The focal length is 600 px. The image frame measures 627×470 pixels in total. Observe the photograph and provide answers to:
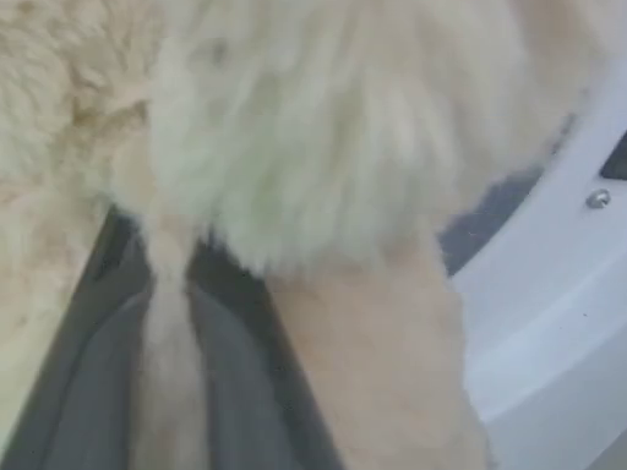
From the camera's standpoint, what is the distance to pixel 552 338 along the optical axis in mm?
311

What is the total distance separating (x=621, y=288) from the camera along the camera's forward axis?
295 millimetres

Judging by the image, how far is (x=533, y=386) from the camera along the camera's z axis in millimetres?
318

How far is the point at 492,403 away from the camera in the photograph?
324 millimetres

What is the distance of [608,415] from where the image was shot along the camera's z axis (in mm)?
359

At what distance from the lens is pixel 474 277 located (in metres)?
0.285

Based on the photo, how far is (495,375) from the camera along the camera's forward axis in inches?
12.65

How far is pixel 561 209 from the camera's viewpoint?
26.7 centimetres

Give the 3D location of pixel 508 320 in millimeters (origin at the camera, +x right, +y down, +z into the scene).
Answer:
(87, 38, 308)

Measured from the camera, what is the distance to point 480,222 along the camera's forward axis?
262 millimetres
